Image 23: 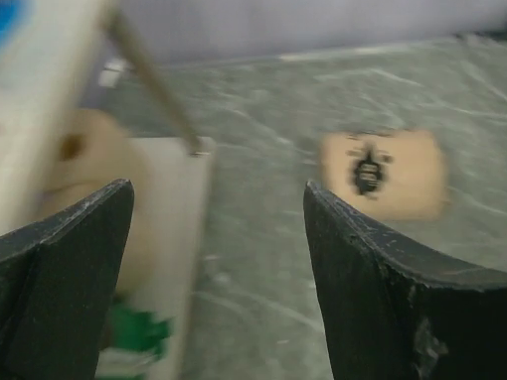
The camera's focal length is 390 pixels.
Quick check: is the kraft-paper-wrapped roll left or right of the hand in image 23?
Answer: Right.
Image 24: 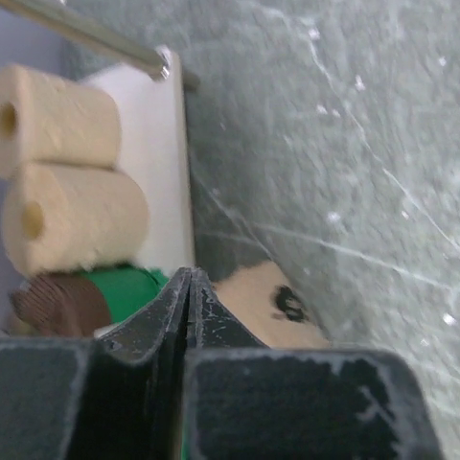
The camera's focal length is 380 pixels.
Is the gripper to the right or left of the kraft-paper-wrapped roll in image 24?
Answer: Right.
